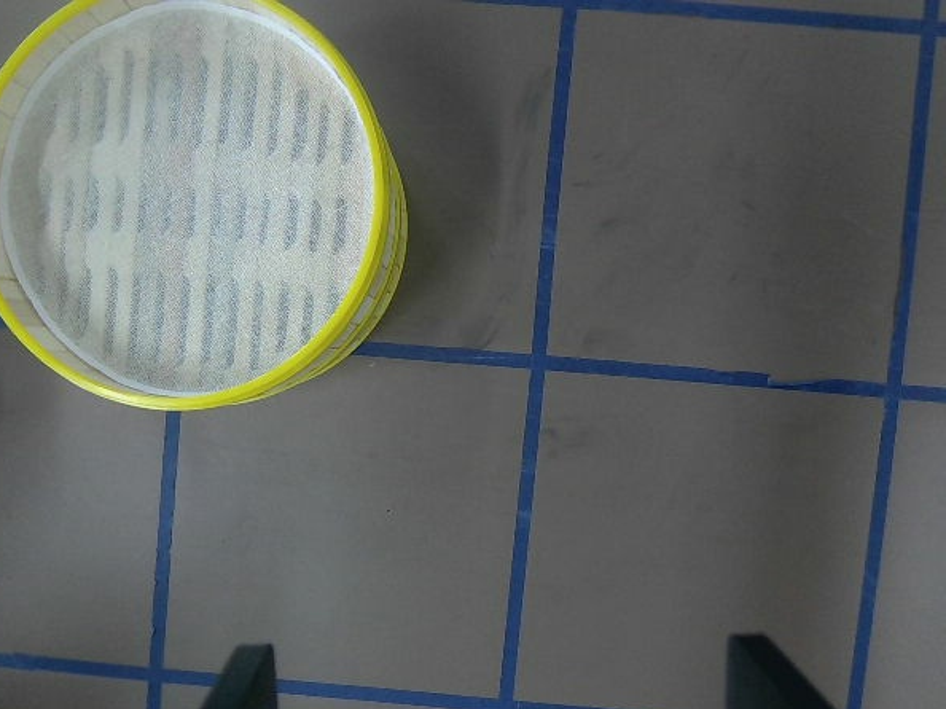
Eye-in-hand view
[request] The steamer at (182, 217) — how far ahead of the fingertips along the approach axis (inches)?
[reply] 10.3 inches
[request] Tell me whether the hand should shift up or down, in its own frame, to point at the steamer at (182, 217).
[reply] up
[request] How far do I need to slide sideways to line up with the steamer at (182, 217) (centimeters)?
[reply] 15.6 centimeters to the left
